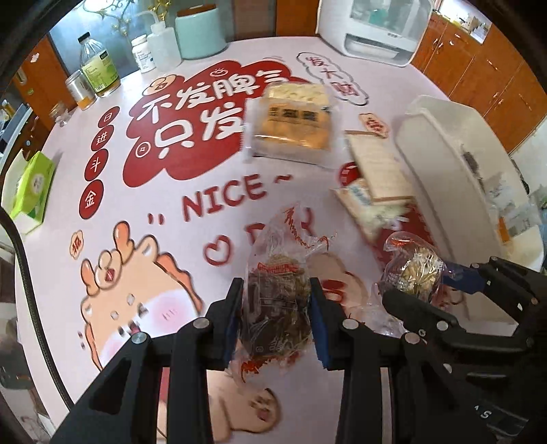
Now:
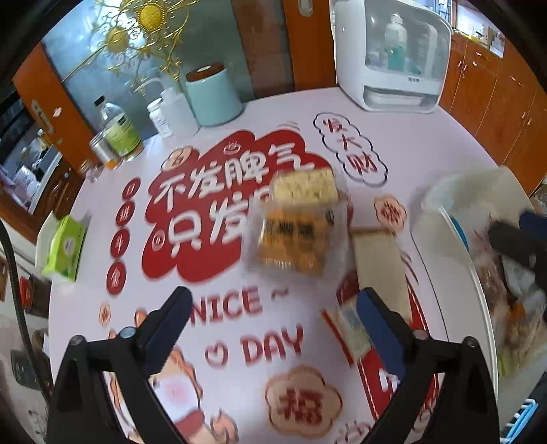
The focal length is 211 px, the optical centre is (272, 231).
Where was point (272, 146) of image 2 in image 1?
[260, 71]
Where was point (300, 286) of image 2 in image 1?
[303, 172]
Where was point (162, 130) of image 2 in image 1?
[143, 65]
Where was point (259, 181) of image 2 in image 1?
[250, 93]
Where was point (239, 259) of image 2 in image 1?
[238, 150]
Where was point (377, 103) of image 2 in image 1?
[355, 50]
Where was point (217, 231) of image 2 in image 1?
[211, 131]
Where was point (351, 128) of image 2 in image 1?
[332, 65]
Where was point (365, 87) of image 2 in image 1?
[346, 35]
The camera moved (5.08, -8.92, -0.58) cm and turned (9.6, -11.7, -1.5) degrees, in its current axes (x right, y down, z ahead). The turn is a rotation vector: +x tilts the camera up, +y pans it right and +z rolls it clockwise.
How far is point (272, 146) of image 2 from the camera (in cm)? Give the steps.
Match in image 1: (260, 71)
Lens distortion: too large to triangulate
Depth by eye: about 35.2 cm
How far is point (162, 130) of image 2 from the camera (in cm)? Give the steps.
Match in image 1: (143, 65)
Lens distortion: too large to triangulate
Depth by eye: about 42.3 cm
